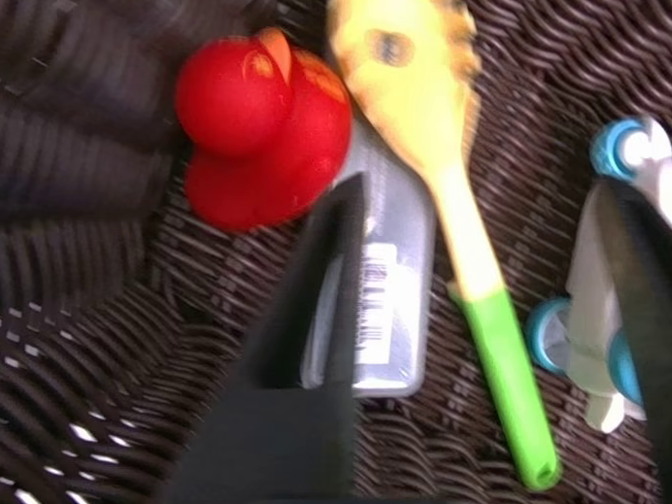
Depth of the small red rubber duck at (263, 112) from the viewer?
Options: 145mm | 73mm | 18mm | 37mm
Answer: 145mm
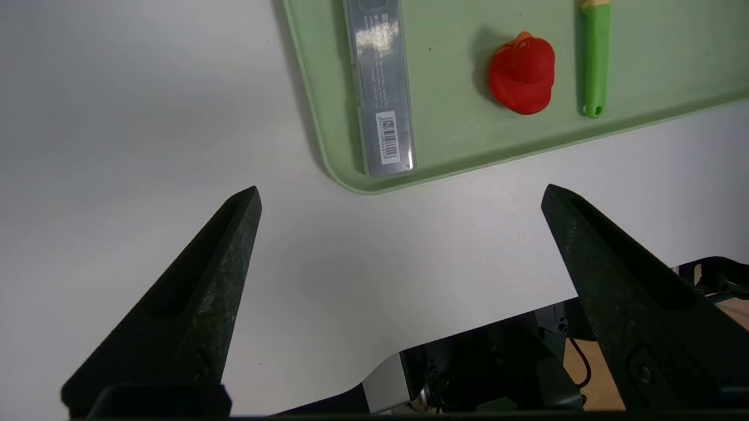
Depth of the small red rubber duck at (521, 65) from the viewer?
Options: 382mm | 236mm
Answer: 236mm
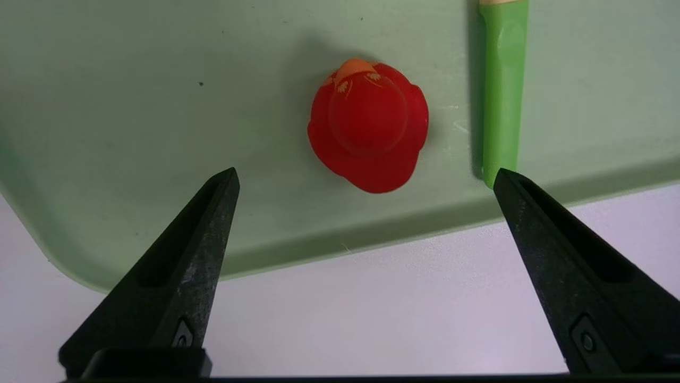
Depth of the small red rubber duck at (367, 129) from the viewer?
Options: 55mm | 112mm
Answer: 112mm
